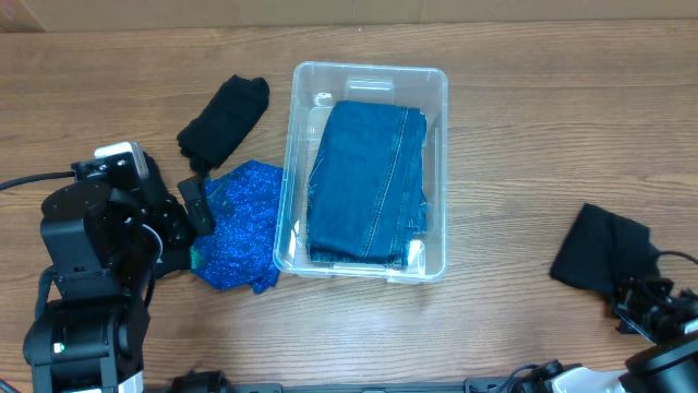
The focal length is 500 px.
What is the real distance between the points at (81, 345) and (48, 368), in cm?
3.0
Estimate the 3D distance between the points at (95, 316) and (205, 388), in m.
0.318
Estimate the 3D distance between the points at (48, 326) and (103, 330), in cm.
4.5
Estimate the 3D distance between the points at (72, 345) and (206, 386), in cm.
31.9
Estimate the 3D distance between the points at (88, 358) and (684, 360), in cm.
50.8
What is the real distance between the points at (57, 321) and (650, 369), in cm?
51.6
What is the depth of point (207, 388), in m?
0.674
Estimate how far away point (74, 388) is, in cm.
38.8
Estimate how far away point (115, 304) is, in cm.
41.3
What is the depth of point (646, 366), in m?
0.456
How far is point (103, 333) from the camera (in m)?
0.393
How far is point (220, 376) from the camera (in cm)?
70.3
